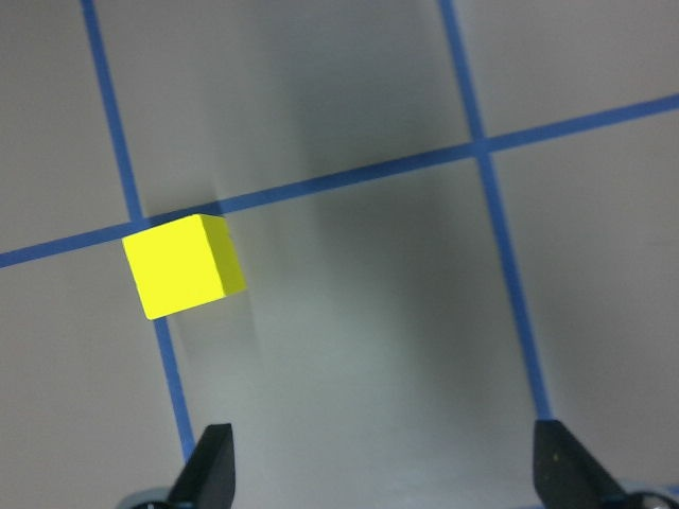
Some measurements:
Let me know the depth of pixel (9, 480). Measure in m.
0.373
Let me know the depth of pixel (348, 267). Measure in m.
0.343
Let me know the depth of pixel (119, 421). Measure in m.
0.363
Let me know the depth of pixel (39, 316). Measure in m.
0.361
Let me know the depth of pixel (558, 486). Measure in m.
0.122
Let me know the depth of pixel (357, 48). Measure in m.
0.332
